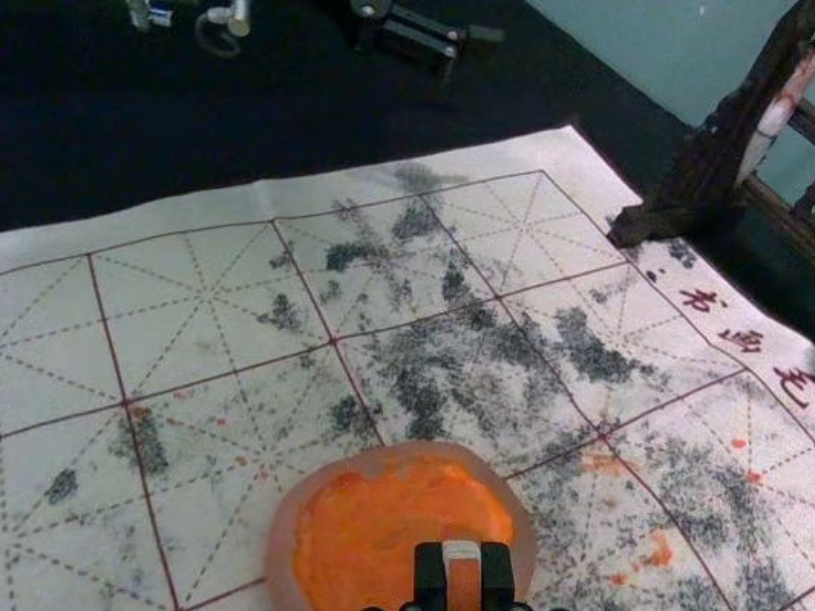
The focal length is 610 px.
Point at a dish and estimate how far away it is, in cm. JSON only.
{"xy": [389, 527], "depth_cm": 23.2}
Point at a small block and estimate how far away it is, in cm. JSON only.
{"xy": [464, 596], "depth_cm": 14.6}
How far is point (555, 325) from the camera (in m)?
0.332
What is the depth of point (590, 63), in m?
0.538
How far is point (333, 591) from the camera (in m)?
0.213
